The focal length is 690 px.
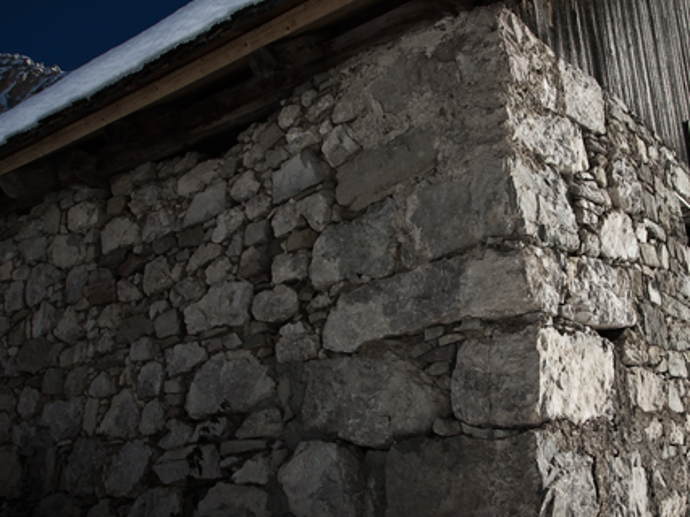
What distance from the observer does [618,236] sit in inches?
131

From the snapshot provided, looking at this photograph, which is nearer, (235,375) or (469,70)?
(469,70)

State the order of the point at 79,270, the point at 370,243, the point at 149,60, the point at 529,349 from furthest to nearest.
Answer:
the point at 79,270 > the point at 149,60 > the point at 370,243 > the point at 529,349

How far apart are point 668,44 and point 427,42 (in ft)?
8.80

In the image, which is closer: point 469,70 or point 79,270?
point 469,70

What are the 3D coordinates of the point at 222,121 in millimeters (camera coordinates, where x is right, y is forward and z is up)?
(-657, 4052, 777)

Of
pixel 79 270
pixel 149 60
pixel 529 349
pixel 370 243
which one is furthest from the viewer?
pixel 79 270

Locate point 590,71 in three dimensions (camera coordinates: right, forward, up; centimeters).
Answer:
(136, 360, 103)

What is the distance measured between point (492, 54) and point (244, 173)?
1580 millimetres

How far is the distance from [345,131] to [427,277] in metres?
0.94

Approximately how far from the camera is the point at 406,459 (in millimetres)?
2821

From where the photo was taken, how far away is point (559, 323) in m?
2.73

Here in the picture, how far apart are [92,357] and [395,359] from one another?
2349 mm

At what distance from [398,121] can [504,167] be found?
0.65m

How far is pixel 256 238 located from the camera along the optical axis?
148 inches

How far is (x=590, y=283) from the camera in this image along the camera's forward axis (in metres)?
2.97

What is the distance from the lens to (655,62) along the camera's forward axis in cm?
450

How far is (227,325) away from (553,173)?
187cm

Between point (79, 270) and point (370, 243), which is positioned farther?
point (79, 270)

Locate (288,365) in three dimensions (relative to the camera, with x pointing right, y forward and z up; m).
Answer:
(-0.24, 3.44, -0.51)

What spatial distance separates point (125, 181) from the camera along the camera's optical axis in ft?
15.4

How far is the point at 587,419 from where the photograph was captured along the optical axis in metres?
2.73

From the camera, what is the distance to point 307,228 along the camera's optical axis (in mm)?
3516
